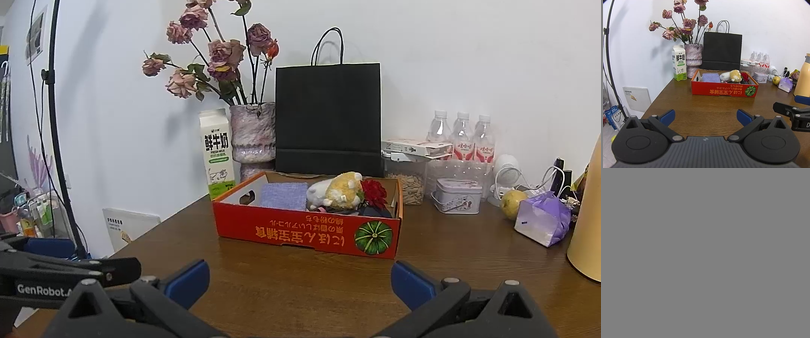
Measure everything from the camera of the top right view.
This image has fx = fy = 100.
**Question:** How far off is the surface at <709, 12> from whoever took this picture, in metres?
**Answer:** 0.584

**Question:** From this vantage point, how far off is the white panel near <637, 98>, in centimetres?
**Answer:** 90.2

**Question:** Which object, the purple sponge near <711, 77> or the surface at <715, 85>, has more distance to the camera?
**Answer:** purple sponge near <711, 77>

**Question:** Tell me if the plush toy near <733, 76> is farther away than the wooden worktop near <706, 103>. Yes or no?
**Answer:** Yes

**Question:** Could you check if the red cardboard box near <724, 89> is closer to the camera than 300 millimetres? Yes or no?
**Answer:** No

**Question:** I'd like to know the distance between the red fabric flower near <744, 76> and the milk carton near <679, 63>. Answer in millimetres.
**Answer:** 403

